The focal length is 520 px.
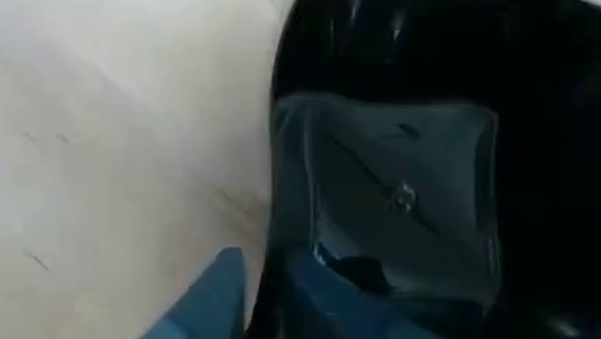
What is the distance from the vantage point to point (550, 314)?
0.125 m

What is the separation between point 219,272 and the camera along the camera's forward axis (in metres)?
0.091

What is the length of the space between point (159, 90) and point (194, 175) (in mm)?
24

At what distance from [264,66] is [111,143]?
45 millimetres

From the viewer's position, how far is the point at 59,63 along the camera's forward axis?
12.5cm

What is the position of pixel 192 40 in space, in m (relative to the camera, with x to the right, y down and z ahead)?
(-0.028, -0.034, 0.134)

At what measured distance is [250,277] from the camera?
0.129 m

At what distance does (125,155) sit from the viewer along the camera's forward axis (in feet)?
0.414

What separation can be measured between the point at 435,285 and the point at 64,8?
11.4 centimetres

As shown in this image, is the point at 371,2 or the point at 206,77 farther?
the point at 206,77

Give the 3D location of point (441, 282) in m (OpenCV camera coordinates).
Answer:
(0.032, 0.026, 0.126)

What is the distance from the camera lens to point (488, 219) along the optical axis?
0.132 meters

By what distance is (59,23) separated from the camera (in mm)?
127

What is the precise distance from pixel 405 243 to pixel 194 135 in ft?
0.190

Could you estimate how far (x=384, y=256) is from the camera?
0.404 ft

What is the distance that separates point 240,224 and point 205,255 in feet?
0.038

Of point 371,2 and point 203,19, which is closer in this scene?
point 371,2

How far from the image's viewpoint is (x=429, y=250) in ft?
0.418

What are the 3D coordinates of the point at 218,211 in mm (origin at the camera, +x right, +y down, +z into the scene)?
(-21, 11, 130)
